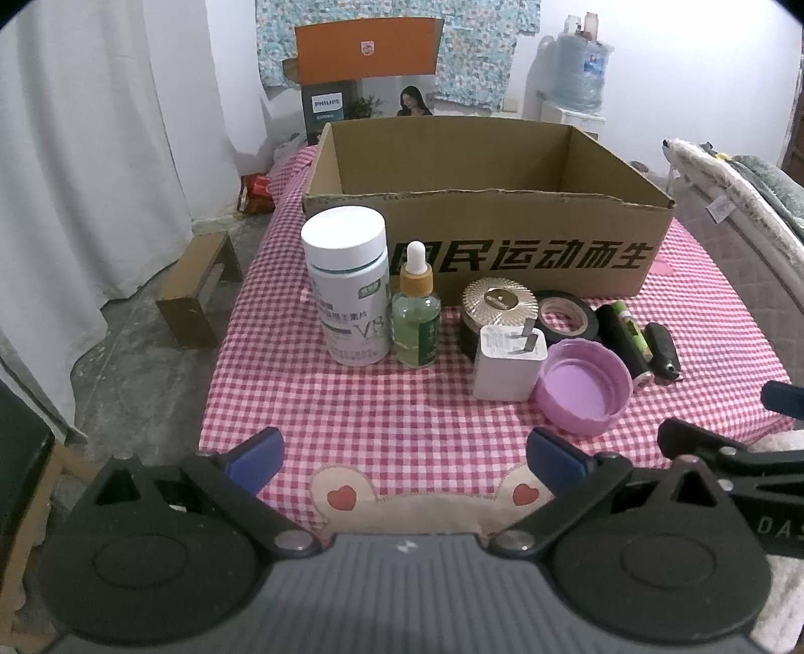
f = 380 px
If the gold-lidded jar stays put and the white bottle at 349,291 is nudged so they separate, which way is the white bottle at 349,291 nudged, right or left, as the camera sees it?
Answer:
left
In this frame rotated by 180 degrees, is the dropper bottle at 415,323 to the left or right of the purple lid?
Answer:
right
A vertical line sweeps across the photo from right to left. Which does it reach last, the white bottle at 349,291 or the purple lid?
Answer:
the white bottle
